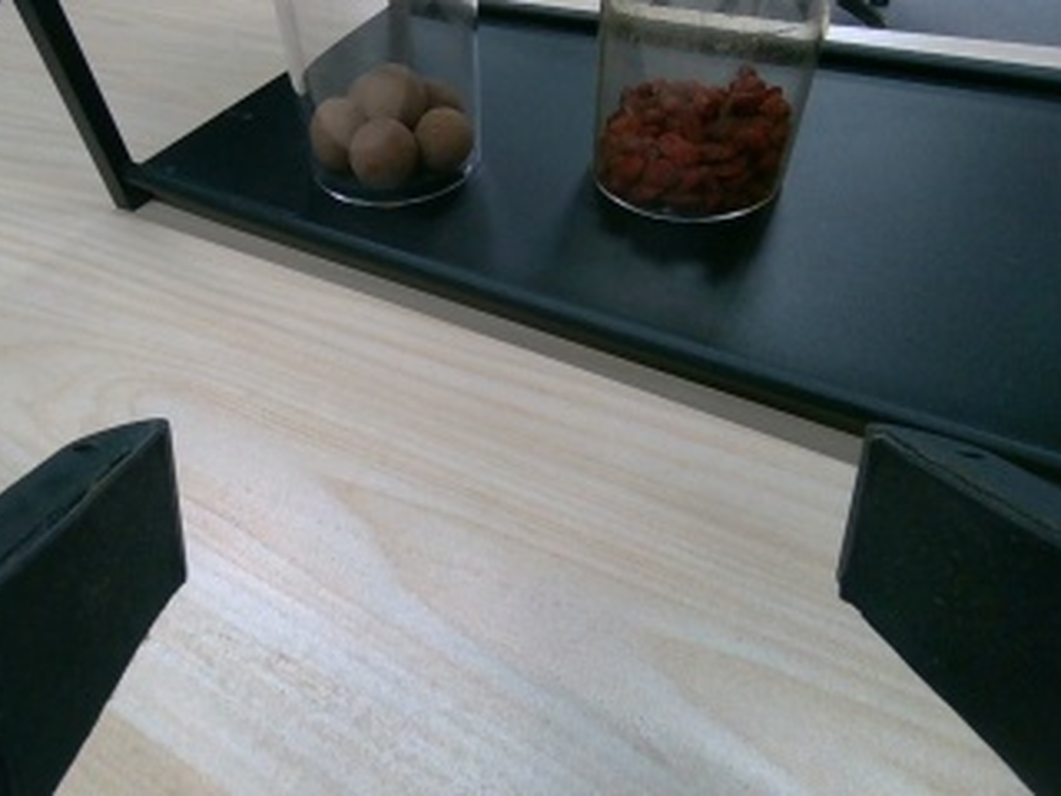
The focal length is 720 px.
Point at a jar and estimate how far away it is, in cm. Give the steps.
Position in the image: (707, 64)
Edge pixels: (598, 111), (800, 111)
Apparent size = 800 - 598 = 202 px
Physical size ~ 6.0 cm
Depth = focal length * physical size / apparent size = 720 * 6.0 / 202 = 21.4 cm
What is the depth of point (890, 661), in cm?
14.4
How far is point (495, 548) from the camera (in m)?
0.17
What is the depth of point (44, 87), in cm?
37.3
